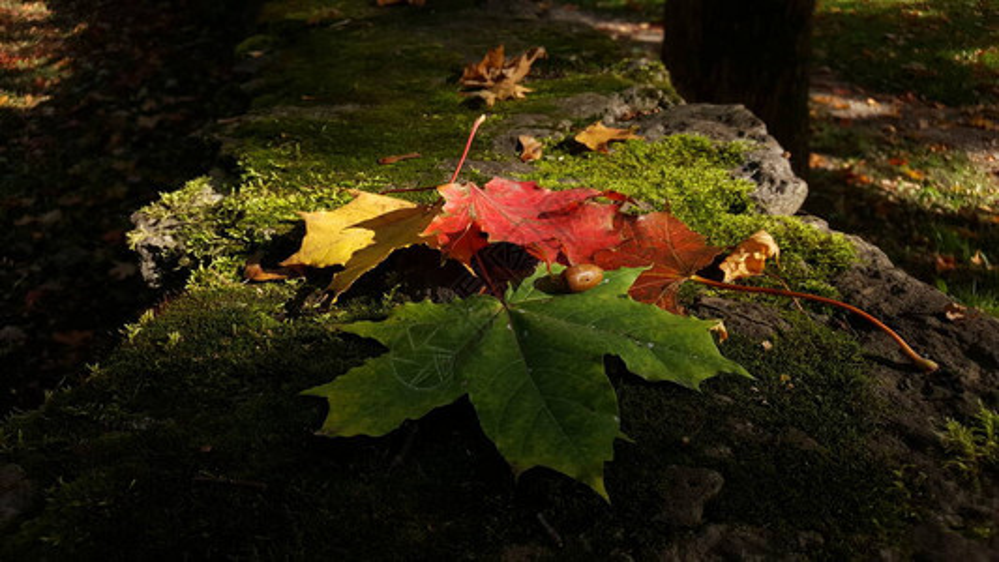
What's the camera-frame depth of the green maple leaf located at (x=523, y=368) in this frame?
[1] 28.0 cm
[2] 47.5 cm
1
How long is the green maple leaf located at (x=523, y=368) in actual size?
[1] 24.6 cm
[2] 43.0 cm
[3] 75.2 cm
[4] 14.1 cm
4
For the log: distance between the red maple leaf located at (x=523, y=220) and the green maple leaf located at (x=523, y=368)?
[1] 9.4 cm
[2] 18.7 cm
1
